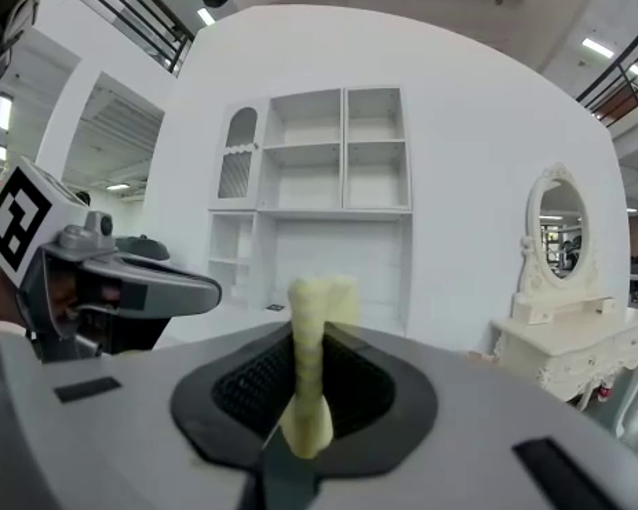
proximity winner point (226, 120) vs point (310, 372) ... Point (310, 372).
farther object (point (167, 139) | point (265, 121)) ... Point (167, 139).
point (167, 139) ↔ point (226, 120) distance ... 1029 millimeters.
